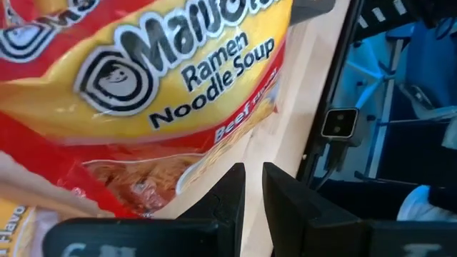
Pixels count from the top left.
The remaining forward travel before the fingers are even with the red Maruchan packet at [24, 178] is 1.7 inches.
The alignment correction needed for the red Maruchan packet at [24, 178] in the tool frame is 6.1 inches to the left and 1.2 inches down.
